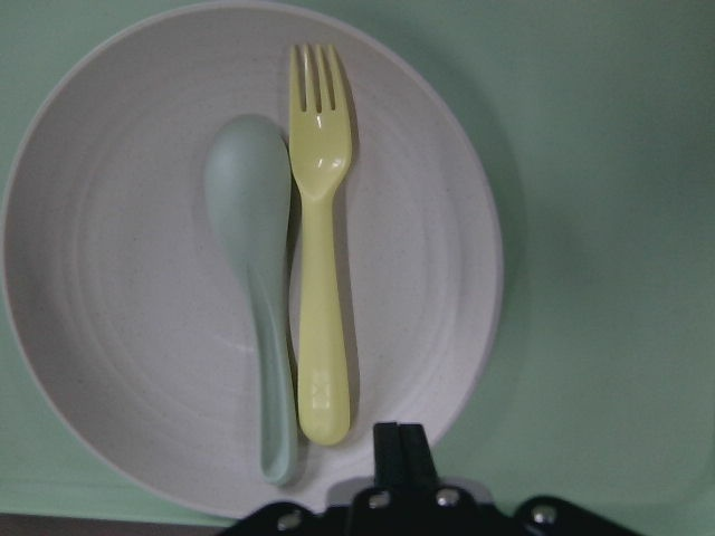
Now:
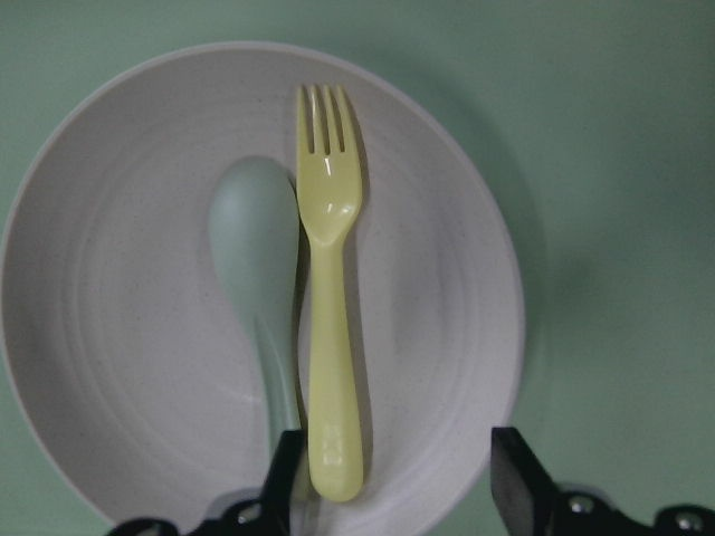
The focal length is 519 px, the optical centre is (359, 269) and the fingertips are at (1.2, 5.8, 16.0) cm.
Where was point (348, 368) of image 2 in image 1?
[336, 317]
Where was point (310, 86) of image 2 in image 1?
[302, 45]
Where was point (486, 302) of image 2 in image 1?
[468, 253]
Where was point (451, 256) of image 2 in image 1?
[436, 211]
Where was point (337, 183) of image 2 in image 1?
[328, 140]
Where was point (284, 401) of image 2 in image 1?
[275, 349]
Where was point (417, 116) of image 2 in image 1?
[404, 73]
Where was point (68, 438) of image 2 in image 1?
[67, 384]
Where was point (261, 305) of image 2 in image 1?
[254, 255]
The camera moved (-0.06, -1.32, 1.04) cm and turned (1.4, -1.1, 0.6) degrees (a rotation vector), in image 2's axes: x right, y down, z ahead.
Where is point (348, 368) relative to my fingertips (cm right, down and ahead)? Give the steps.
Same point in image 1: (336, 317)
Lens distortion: small
Without the rotation = (336, 317) rotated by (-1.4, 1.1, -0.6) degrees = (347, 330)
Parallax in y = 330 − 368 = -38 px
Pixels from centre = 330 − 269 = 61 px
Depth = (focal length × move down − pixels from centre × move ahead) / parallax = (519 × (-1.32) − 61 × 1.04) / (-38) = (-685.08 − 63.44) / (-38) = -748.52 / (-38) = 19.7 cm
Right of the camera = (x − centre x) × depth / focal length = (348 − 359) × 19.7 / 519 = -0.4 cm
Down from the camera = (y − centre y) × depth / focal length = (368 − 269) × 19.7 / 519 = 3.8 cm
From the fingertips = (right, down, depth) − fingertips = (-0.4, 3.8, 19.7) − (1.2, 5.8, 16.0) = (-1.6, -2.0, 3.7) cm
If I closed now, would that point be between the fingertips? no
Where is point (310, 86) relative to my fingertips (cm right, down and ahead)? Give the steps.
Same point in image 1: (302, 45)
Lens distortion: small
Without the rotation = (302, 45) rotated by (-1.4, 1.1, -0.6) degrees = (310, 61)
Parallax in y = 61 − 86 = -25 px
Pixels from centre = 61 − 269 = -208 px
Depth = (focal length × move down − pixels from centre × move ahead) / parallax = (519 × (-1.32) − (-208) × 1.04) / (-25) = (-685.08 − (-216.32)) / (-25) = -468.76 / (-25) = 18.8 cm
Right of the camera = (x − centre x) × depth / focal length = (310 − 359) × 18.8 / 519 = -1.8 cm
Down from the camera = (y − centre y) × depth / focal length = (86 − 269) × 18.8 / 519 = -6.6 cm
From the fingertips = (right, down, depth) − fingertips = (-1.8, -6.6, 18.8) − (1.2, 5.8, 16.0) = (-3.0, -12.4, 2.8) cm
If I closed now, would that point be between the fingertips? no
